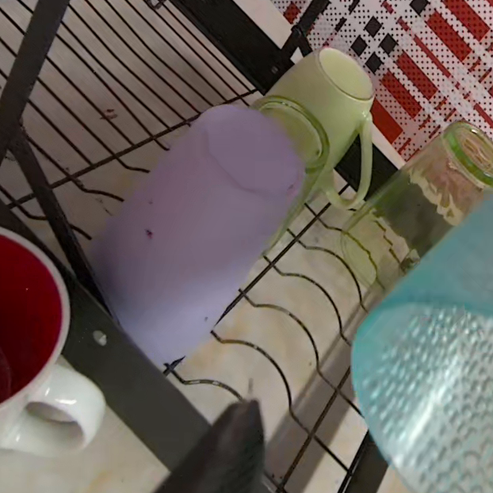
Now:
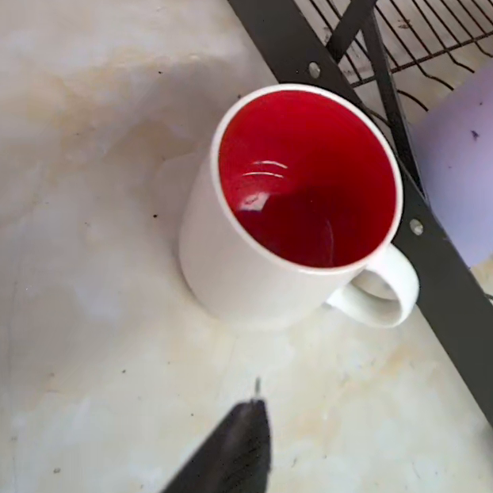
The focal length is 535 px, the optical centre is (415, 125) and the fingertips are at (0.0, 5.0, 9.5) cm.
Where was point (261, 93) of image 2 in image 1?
out of view
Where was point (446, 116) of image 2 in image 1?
[123, 218]
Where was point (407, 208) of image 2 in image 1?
[78, 324]
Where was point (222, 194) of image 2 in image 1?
out of view
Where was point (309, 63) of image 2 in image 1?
out of view
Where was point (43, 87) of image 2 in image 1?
out of view
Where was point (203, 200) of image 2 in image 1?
out of view
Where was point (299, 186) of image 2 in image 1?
out of view
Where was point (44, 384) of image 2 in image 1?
out of view
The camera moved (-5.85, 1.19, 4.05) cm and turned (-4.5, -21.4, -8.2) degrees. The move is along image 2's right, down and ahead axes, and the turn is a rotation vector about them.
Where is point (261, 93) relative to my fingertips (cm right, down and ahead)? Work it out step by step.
Match in image 1: out of view, so can't triangulate
Estimated depth ≈ 23.3 cm
Right of the camera = (x - centre x) × depth / focal length = (261 - 415) × 23.3 / 535 = -6.7 cm
Down from the camera = (y - centre y) × depth / focal length = (93 - 125) × 23.3 / 535 = -1.4 cm
Offset = (right, down, depth) - fingertips = (-6.7, -1.4, 23.3) - (0.0, 5.0, 9.5) = (-6.7, -6.4, 13.8) cm
Would the fingertips close on that exact spot? no
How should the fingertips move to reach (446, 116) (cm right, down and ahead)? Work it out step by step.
Match in image 1: (123, 218)
Lens distortion: small
Without the rotation = (123, 218) rotated by (4.5, 21.4, 8.2) degrees = (342, 143)
Shift in x = 342 - 446 = -104 px
Pixels from centre = 342 - 415 = -73 px
Depth = (focal length × move right - pixels from centre × move ahead) / shift = (535 × (-5.85) - (-73) × 4.05) / (-104) = (-3129.75 - (-295.65)) / (-104) = -2834.1 / (-104) = 27.3 cm
Right of the camera = (x - centre x) × depth / focal length = (446 - 415) × 27.3 / 535 = 1.6 cm
Down from the camera = (y - centre y) × depth / focal length = (116 - 125) × 27.3 / 535 = -0.5 cm
Offset = (right, down, depth) - fingertips = (1.6, -0.5, 27.3) - (0.0, 5.0, 9.5) = (1.6, -5.5, 17.8) cm
Would the fingertips close on that exact spot? no
